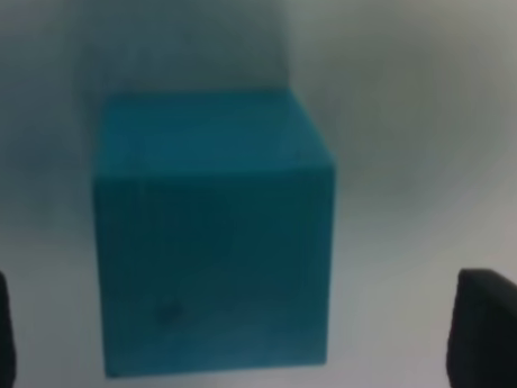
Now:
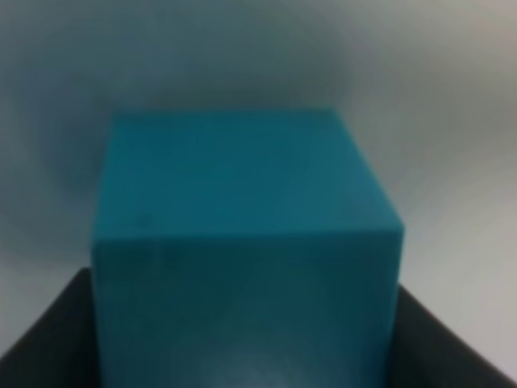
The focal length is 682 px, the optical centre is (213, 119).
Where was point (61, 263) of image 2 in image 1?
[73, 225]
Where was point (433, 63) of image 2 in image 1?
[401, 37]
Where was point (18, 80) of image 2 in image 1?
[40, 52]
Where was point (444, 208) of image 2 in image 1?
[417, 173]
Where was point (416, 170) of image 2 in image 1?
[390, 136]
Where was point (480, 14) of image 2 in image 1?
out of view
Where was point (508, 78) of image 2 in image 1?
[468, 51]
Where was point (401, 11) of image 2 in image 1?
out of view
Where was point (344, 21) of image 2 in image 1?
out of view
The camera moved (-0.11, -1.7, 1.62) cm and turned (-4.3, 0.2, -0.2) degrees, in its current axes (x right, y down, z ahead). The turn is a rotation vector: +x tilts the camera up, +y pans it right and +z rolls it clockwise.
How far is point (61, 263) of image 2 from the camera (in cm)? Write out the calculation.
Match in image 1: (73, 225)
Lens distortion: small
Corrected for the turn = (73, 225) rotated by (4.3, -0.2, 0.2) degrees = (71, 173)
Parallax in y = 173 - 263 = -90 px
Pixels from centre = 173 - 119 = 54 px
Depth = (focal length * move down - pixels from centre * move ahead) / parallax = (682 * (-1.7) - 54 * 1.62) / (-90) = (-1159.4 - 87.48) / (-90) = -1246.88 / (-90) = 13.9 cm
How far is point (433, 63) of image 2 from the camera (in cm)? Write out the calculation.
Match in image 1: (401, 37)
Lens distortion: small
Corrected for the turn = (401, 37) rotated by (4.3, -0.2, 0.2) degrees = (401, -15)
Parallax in y = -15 - 63 = -78 px
Pixels from centre = -15 - 119 = -134 px
Depth = (focal length * move down - pixels from centre * move ahead) / parallax = (682 * (-1.7) - (-134) * 1.62) / (-78) = (-1159.4 - (-217.08)) / (-78) = -942.32 / (-78) = 12.1 cm
